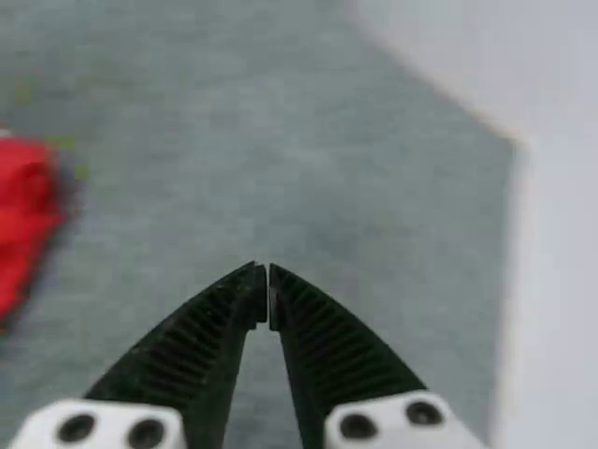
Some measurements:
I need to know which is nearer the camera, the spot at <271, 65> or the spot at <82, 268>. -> the spot at <82, 268>
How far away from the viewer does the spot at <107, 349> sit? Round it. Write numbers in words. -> twenty-five centimetres
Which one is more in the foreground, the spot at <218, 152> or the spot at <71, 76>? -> the spot at <71, 76>
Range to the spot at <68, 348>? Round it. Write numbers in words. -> twenty-four centimetres
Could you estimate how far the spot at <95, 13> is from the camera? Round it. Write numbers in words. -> twenty-seven centimetres
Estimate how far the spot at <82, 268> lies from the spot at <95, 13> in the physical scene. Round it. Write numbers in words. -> sixteen centimetres
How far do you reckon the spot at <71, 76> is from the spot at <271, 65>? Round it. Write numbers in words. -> fourteen centimetres
